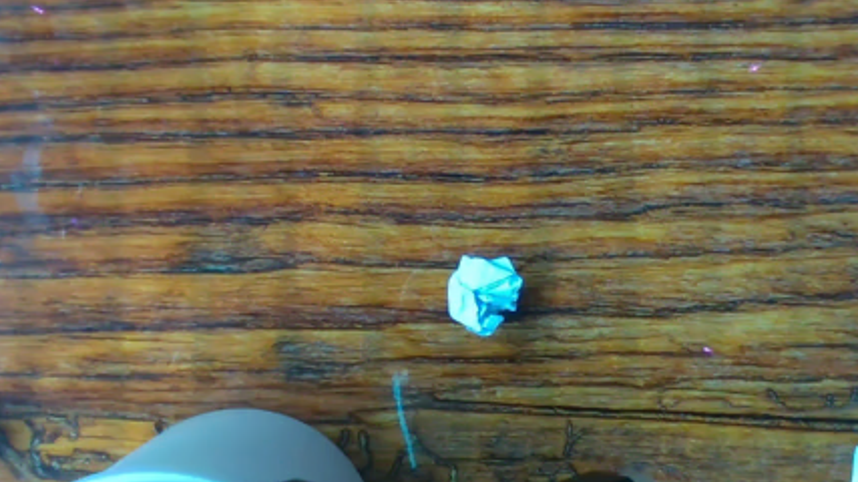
Could you estimate how far the small white paper wad at 485,282 is from the camera?
1: 40.0 cm
2: 111.0 cm
3: 24.0 cm
4: 66.6 cm
=> 1: 40.0 cm
Width across the small white paper wad at 485,282, please.
1: 1.0 cm
2: 3.1 cm
3: 1.7 cm
=> 2: 3.1 cm
